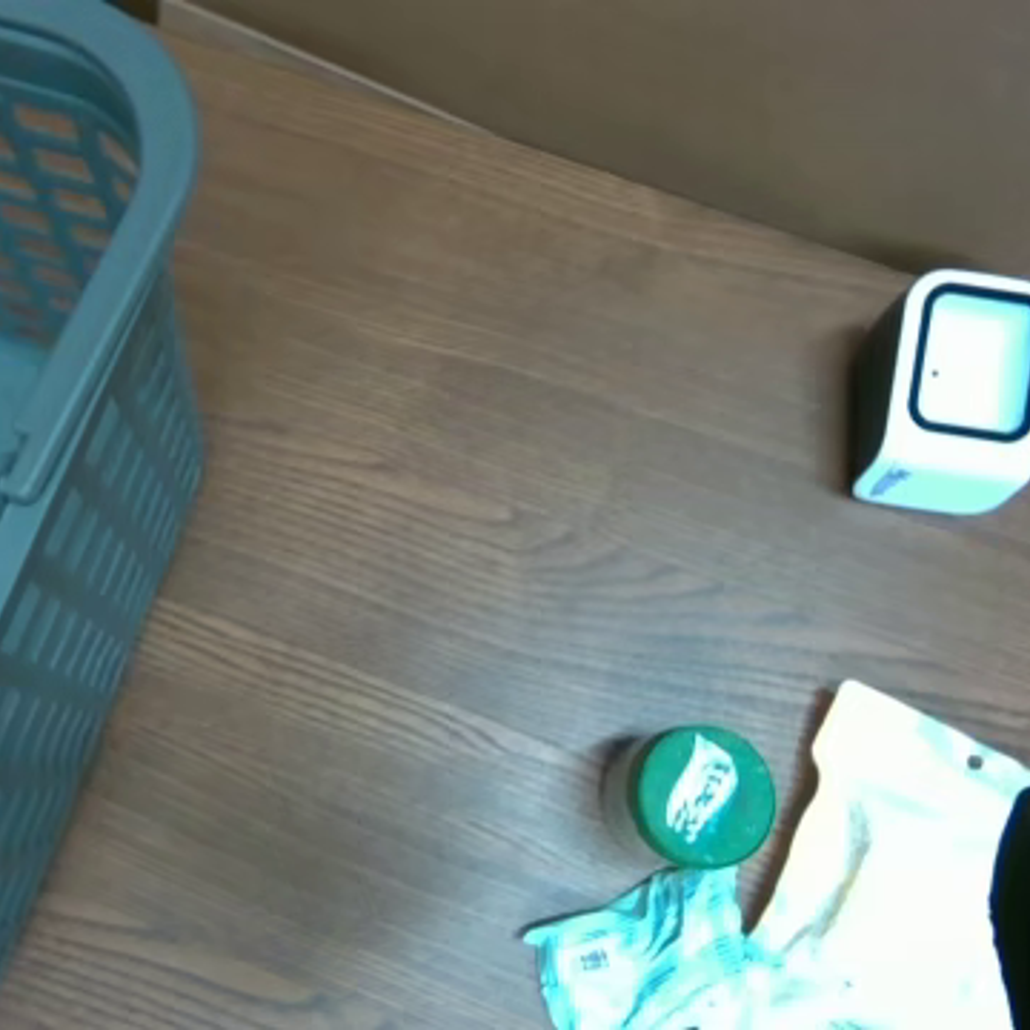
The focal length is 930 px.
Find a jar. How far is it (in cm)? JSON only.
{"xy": [688, 785], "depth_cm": 43.4}
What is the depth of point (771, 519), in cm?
56.8
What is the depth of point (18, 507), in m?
0.27
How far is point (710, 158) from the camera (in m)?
0.61
